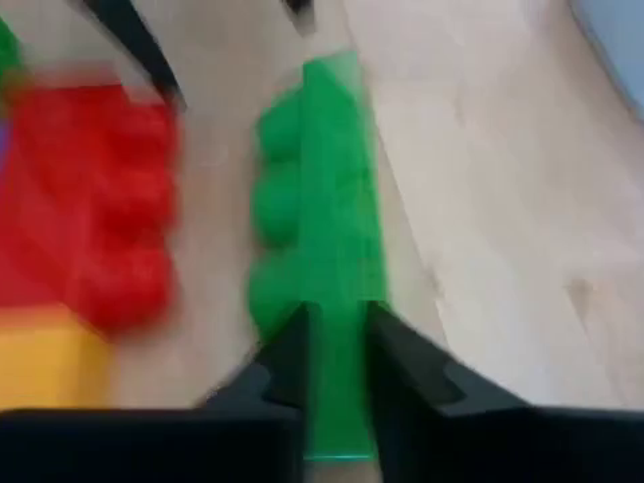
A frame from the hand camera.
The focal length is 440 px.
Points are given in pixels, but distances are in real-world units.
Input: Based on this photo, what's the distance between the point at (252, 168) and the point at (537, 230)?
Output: 9.5 cm
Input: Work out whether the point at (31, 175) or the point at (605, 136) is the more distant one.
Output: the point at (605, 136)
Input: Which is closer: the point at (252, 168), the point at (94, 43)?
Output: the point at (252, 168)
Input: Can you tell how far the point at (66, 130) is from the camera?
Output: 13.2 cm
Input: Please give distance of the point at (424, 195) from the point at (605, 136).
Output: 7.4 cm
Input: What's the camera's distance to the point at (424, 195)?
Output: 14.9 cm
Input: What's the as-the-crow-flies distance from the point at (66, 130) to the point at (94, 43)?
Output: 5.8 cm
